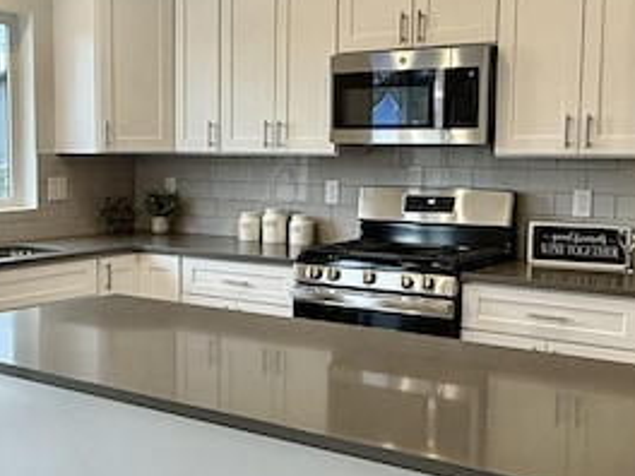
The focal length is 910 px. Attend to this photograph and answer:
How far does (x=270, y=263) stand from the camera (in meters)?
4.02

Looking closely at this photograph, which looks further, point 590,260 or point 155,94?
point 155,94

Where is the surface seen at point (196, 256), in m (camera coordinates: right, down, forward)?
(-0.58, 0.08, 4.25)

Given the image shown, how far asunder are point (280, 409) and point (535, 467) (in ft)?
1.60

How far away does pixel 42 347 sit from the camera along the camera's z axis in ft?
7.04

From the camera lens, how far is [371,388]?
1.85 m

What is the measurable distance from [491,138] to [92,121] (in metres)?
1.99

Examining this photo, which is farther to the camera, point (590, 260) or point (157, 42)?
point (157, 42)

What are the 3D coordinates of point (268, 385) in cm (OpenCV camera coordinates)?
(-10, 30, 184)

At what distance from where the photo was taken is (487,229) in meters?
4.01

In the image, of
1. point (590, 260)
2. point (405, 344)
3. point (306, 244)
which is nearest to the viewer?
point (405, 344)

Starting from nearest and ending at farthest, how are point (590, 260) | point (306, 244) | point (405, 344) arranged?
point (405, 344)
point (590, 260)
point (306, 244)

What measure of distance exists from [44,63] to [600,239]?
2859 mm

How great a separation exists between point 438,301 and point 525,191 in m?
0.80

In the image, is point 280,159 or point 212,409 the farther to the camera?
point 280,159

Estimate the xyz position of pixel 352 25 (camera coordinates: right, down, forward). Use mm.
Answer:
(148, -941, 4025)

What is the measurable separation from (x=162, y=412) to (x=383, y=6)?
8.28ft

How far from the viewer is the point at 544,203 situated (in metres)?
3.94

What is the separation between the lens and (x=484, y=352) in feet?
7.22

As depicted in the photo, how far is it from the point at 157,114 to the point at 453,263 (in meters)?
1.85

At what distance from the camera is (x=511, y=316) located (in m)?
3.43

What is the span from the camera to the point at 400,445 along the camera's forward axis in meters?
1.49

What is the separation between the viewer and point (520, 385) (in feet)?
6.19
